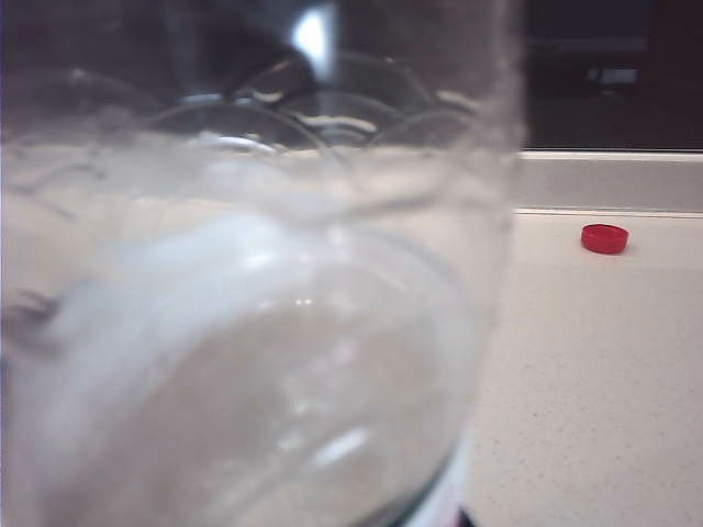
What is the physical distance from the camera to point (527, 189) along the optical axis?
471mm

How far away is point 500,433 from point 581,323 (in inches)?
4.49

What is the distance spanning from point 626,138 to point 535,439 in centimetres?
35.3

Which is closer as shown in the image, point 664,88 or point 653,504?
point 653,504

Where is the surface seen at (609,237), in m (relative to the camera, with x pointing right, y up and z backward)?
(0.195, 0.019, -0.390)

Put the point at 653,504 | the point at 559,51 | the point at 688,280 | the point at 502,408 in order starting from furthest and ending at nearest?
the point at 559,51
the point at 688,280
the point at 502,408
the point at 653,504

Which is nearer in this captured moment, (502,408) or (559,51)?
(502,408)

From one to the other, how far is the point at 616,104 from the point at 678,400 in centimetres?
30.6

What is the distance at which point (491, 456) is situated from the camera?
8.26 inches

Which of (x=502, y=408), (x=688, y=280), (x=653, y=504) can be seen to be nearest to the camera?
(x=653, y=504)

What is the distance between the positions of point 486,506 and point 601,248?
0.269m

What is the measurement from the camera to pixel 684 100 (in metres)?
0.442

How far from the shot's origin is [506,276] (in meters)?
0.361

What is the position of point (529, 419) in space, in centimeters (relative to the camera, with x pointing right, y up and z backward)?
(7.9, -7.2, -22.9)

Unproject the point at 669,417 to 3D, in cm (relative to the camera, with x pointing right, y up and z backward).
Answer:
(14.2, -7.1, -22.8)

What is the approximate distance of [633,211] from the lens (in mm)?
467

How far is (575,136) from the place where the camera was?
0.466 m

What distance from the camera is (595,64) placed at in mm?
438

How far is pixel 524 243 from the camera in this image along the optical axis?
0.415 meters

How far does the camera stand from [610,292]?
0.337 metres

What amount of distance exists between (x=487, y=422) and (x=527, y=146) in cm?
32.2

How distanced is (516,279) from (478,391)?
0.434 feet
